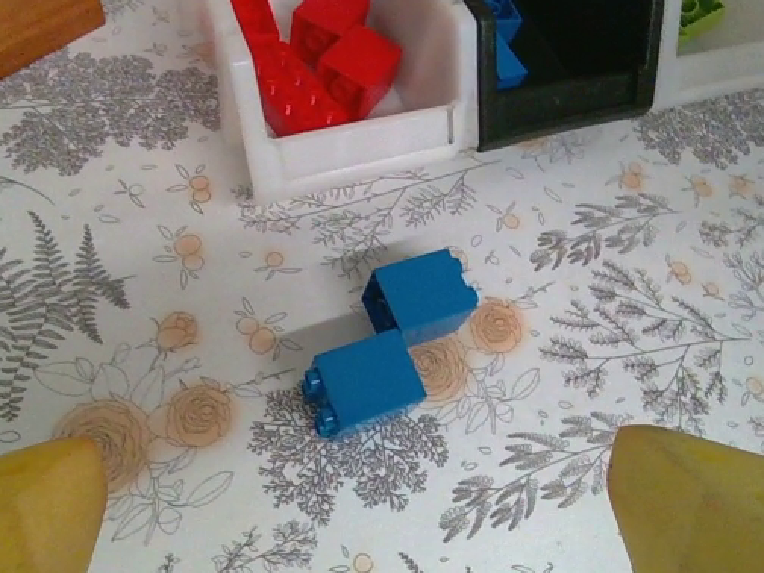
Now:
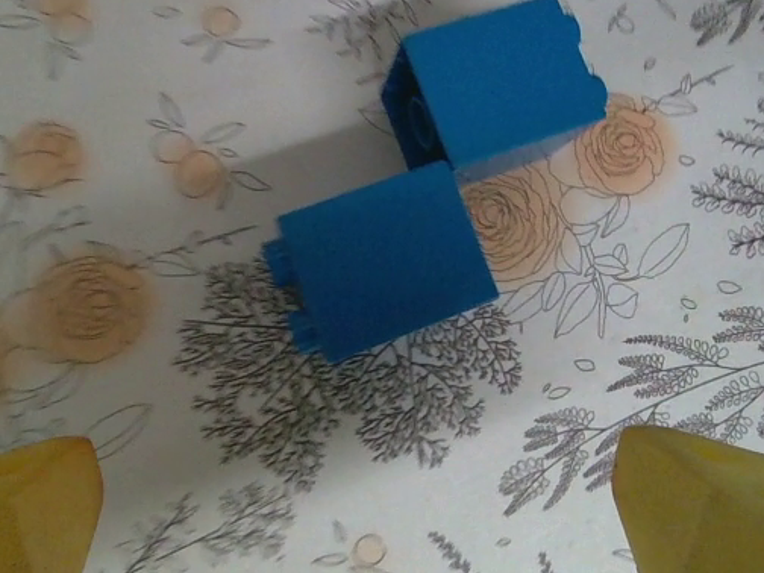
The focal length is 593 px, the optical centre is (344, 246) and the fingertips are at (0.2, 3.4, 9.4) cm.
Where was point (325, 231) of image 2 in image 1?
[338, 362]
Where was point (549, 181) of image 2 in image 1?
[457, 345]
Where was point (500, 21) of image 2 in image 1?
[421, 262]
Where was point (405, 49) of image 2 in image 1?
[375, 274]
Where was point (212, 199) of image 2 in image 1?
[270, 354]
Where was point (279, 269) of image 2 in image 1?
[311, 387]
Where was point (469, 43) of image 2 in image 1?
[406, 272]
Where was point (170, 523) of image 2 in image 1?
[243, 545]
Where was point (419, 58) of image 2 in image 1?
[382, 278]
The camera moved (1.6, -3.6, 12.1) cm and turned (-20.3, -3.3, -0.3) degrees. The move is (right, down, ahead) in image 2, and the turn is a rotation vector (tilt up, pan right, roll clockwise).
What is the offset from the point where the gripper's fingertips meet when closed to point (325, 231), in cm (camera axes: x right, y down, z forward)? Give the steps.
Match in image 1: (338, 362)
Lens distortion: small
Without the rotation = (338, 362) rotated by (20.3, 3.3, 0.3) degrees = (372, 150)
Shift in y = 150 - 231 = -81 px
Pixels from centre = 150 - 246 = -96 px
Depth = (focal length × move down - pixels from centre × move ahead) / shift = (593 × (-3.6) - (-96) × 12.1) / (-81) = (-2134.8 - (-1161.6)) / (-81) = -973.2 / (-81) = 12.0 cm
Right of the camera = (x - centre x) × depth / focal length = (325 - 344) × 12.0 / 593 = -0.4 cm
Down from the camera = (y - centre y) × depth / focal length = (231 - 246) × 12.0 / 593 = -0.3 cm
Offset = (right, down, depth) - fingertips = (-0.4, -0.3, 12.0) - (0.2, 3.4, 9.4) = (-0.6, -3.7, 2.6) cm
Between the fingers? no
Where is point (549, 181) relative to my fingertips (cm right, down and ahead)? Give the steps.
Match in image 1: (457, 345)
Lens distortion: small
Without the rotation = (457, 345) rotated by (20.3, 3.3, 0.3) degrees = (494, 133)
Shift in x = 494 - 549 = -55 px
Pixels from centre = 494 - 344 = 150 px
Depth = (focal length × move right - pixels from centre × move ahead) / shift = (593 × 1.6 - 150 × 12.1) / (-55) = (948.8 - 1815) / (-55) = -866.2 / (-55) = 15.7 cm
Right of the camera = (x - centre x) × depth / focal length = (549 - 344) × 15.7 / 593 = 5.4 cm
Down from the camera = (y - centre y) × depth / focal length = (181 - 246) × 15.7 / 593 = -1.7 cm
Offset = (right, down, depth) - fingertips = (5.4, -1.7, 15.7) - (0.2, 3.4, 9.4) = (5.2, -5.1, 6.3) cm
Between the fingers? no
